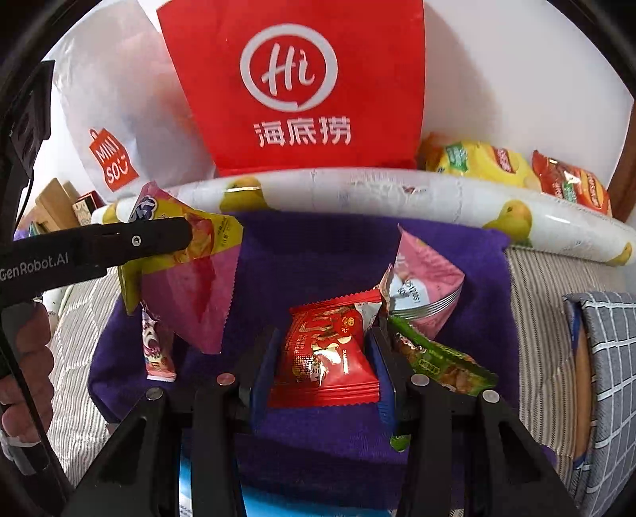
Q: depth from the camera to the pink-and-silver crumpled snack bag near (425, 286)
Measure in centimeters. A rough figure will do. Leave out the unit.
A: 13
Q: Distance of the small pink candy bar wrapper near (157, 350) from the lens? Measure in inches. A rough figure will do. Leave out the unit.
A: 6
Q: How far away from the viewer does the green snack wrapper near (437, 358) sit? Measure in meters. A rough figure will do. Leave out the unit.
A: 0.11
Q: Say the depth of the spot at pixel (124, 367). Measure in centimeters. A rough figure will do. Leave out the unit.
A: 15
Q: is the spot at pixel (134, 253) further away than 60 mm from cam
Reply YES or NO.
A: YES
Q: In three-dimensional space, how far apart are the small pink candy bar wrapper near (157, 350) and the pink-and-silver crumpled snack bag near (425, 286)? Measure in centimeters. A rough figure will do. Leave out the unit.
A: 20
